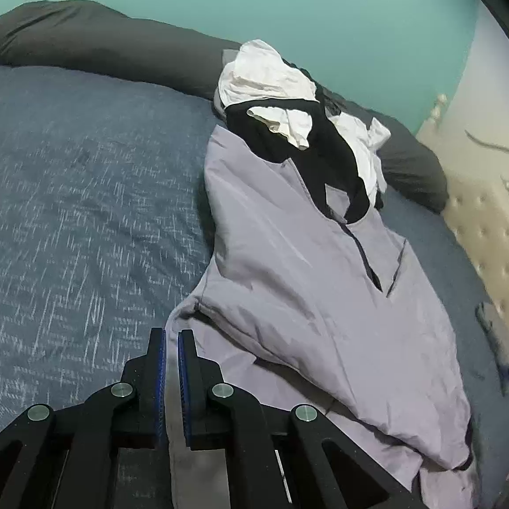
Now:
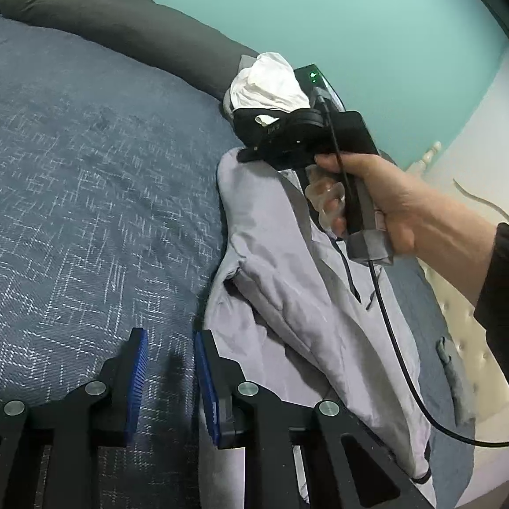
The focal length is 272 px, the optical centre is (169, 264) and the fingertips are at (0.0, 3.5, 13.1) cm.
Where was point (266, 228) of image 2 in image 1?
[242, 244]
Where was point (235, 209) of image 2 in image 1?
[219, 220]
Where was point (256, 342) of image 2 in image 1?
[241, 362]
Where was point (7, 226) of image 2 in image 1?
out of view
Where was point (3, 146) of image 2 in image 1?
out of view
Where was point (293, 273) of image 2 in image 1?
[272, 289]
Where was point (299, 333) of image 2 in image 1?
[282, 356]
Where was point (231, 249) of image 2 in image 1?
[207, 270]
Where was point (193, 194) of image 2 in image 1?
[179, 209]
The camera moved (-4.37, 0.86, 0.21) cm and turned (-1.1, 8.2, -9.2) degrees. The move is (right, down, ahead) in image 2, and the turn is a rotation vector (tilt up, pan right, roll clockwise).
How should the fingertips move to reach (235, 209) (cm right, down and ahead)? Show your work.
Same point in image 1: (219, 220)
Lens distortion: small
Corrected for the turn = (219, 220) rotated by (1.1, -8.2, 9.2) degrees = (186, 221)
Disparity in x = 186 − 235 = -49 px
Pixels from centre = 186 − 169 = 17 px
Depth = (focal length × move right − pixels from centre × move ahead) / disparity = (272 × (-4.37) − 17 × 0.21) / (-49) = (-1188.64 − 3.57) / (-49) = -1192.21 / (-49) = 24.3 cm
Right of the camera ≈ 6.1 cm
Down from the camera ≈ -5.1 cm
Offset = (right, down, depth) − fingertips = (6.1, -5.1, 24.3) − (0.0, 3.5, 13.1) = (6.1, -8.6, 11.2) cm
Would the fingertips close on that exact spot? no
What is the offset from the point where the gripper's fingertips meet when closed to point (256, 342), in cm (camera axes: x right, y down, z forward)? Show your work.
Same point in image 1: (241, 362)
Lens distortion: small
Corrected for the turn = (241, 362) rotated by (1.1, -8.2, 9.2) degrees = (185, 361)
Disparity in x = 185 − 256 = -71 px
Pixels from centre = 185 − 169 = 16 px
Depth = (focal length × move right − pixels from centre × move ahead) / disparity = (272 × (-4.37) − 16 × 0.21) / (-71) = (-1188.64 − 3.36) / (-71) = -1192 / (-71) = 16.8 cm
Right of the camera ≈ 5.8 cm
Down from the camera ≈ 5.2 cm
Offset = (right, down, depth) − fingertips = (5.8, 5.2, 16.8) − (0.0, 3.5, 13.1) = (5.8, 1.7, 3.7) cm
Would the fingertips close on that exact spot? no
